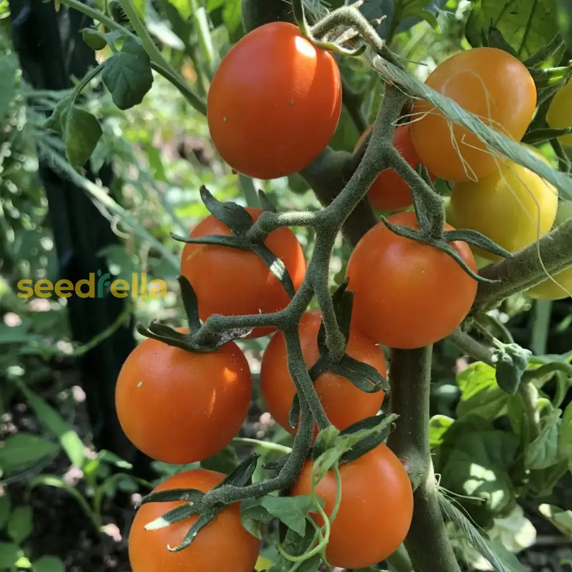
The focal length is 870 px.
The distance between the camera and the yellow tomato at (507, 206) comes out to 20 centimeters.
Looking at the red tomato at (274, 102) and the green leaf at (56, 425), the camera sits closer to the red tomato.
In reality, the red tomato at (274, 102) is 3 centimeters wide.
